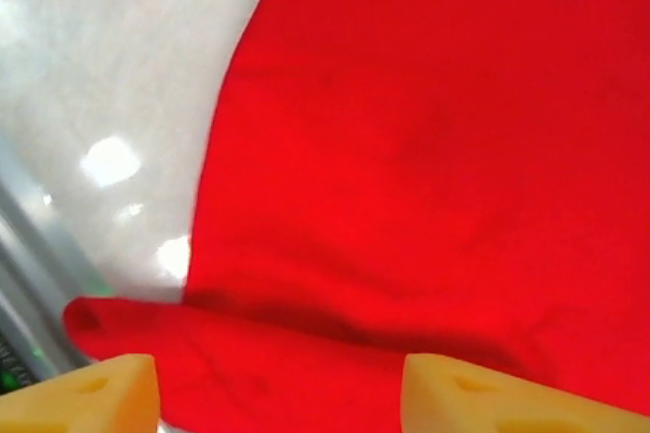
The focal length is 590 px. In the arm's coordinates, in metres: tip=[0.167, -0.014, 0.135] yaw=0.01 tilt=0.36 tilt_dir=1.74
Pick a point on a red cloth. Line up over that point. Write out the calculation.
Red cloth: at (484, 155)
Where the gripper would land: (295, 228)
Error right in the image: about 0.065 m
Error up in the image: about 0.026 m
Image right, in the arm's axes = (cos(yaw), sin(yaw)) = (cos(0.01), sin(0.01)) = (1.000, 0.010)
Image up, in the arm's axes = (-sin(yaw), cos(yaw)) = (-0.010, 1.000)
Move = error right * image right + error up * image up = 0.065 * (1.000, 0.010) + 0.026 * (-0.010, 1.000) = (0.065, 0.027) m
New position = tip + move = (0.167, -0.014) + (0.065, 0.027) = (0.232, 0.013) m
Distance to move = sqrt(0.065^2 + 0.027^2) = 0.070 m
Lined up to begin with (within 0.02 m)? 0.070 >= 0.02, so no
